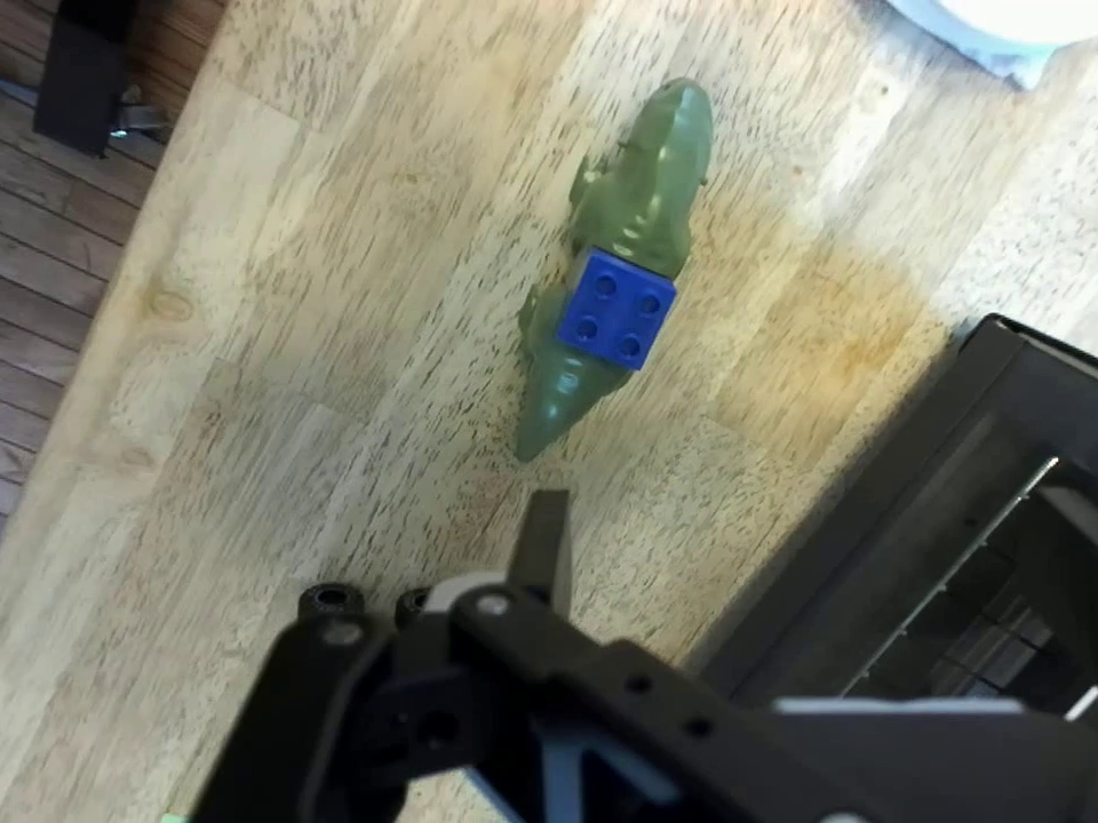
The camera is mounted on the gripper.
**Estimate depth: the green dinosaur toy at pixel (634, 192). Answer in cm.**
about 29.7cm

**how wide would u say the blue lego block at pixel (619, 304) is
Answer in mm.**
about 33mm

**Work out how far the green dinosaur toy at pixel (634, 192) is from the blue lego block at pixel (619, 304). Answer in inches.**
about 1.6in

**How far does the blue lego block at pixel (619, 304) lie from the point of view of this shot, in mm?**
about 291mm

